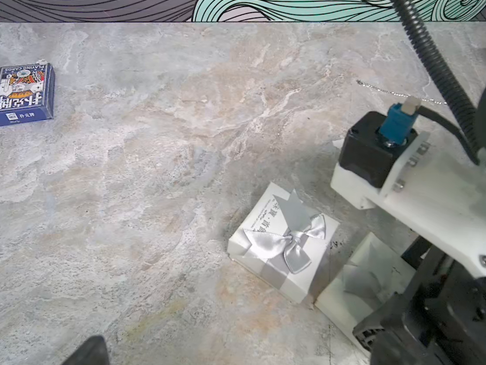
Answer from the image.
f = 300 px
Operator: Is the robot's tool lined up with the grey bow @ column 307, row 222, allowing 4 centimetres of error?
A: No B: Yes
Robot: A
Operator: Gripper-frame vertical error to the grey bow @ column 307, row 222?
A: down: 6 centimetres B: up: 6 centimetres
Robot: A
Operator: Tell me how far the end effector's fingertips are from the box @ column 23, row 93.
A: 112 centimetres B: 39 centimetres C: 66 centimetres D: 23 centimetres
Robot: B
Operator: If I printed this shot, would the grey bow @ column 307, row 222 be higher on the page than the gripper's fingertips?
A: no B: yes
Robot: B
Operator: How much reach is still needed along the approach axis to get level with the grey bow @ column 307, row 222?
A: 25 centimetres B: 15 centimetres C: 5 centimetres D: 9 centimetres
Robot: B
